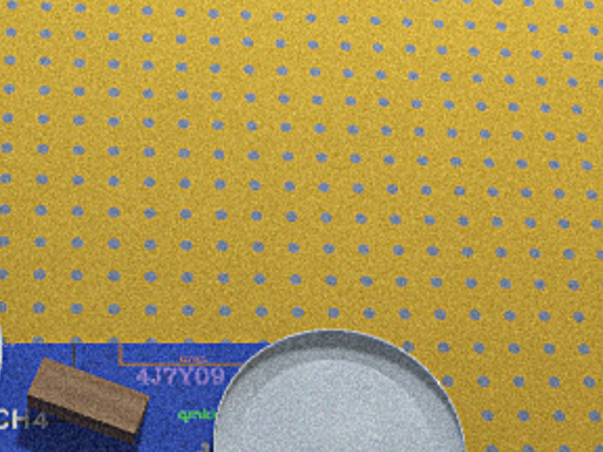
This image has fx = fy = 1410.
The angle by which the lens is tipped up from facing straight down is 31°.
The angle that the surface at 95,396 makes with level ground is 0°.
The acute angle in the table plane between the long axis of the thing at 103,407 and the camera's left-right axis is 18°.
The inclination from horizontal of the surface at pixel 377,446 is 0°.
